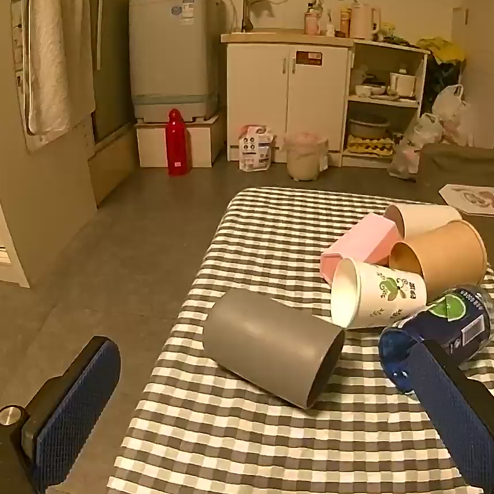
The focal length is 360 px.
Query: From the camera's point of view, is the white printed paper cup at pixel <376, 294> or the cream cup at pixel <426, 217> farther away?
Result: the cream cup
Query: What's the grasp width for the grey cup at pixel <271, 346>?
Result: 66 mm
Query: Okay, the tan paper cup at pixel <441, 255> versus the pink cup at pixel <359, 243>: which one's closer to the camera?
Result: the tan paper cup
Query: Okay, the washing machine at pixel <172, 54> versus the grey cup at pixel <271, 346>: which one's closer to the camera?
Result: the grey cup
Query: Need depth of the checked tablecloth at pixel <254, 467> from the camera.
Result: 217 mm
